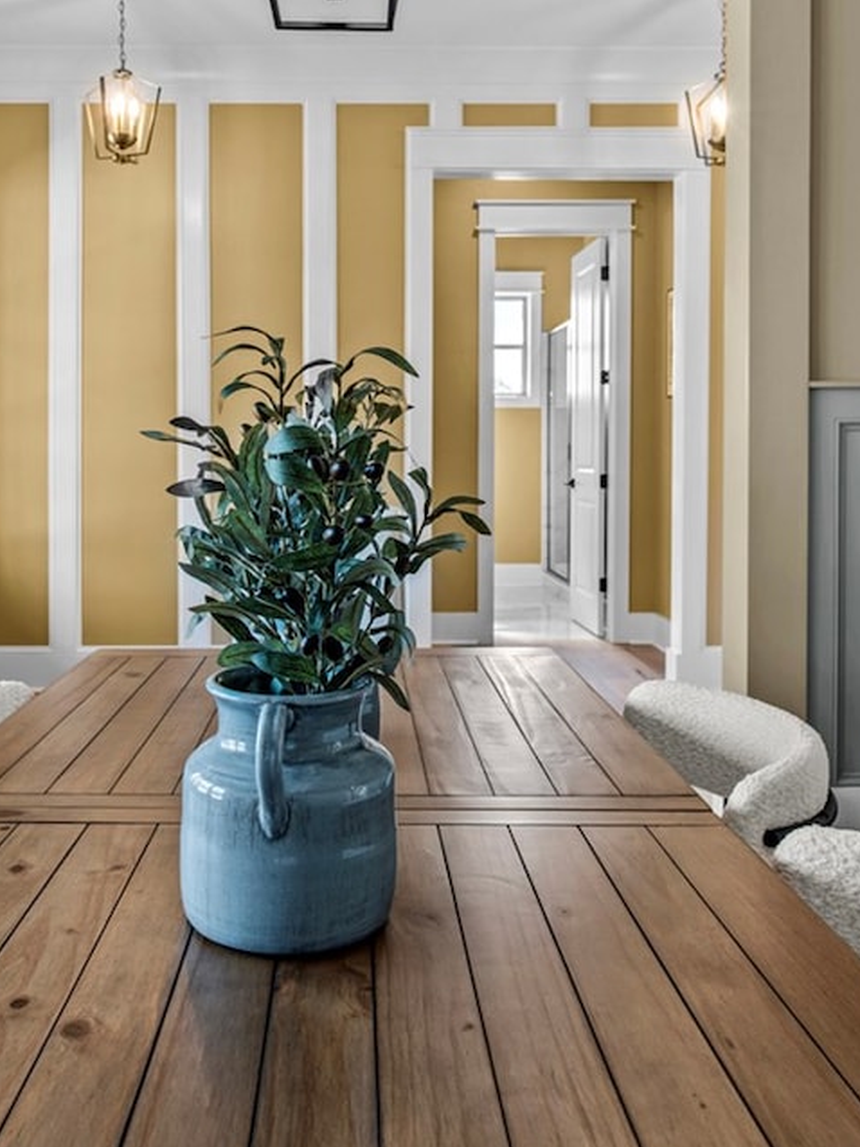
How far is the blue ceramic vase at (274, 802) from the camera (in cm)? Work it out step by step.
Edge pixels: (290, 695), (290, 957)
Physical span: about 22.0 cm
Apparent span = 957 - 695 = 262 px
Focal length: about 1020 px
Distance from the camera = focal length * physical span / apparent span = 1020 * 22.0 / 262 = 85.6 cm
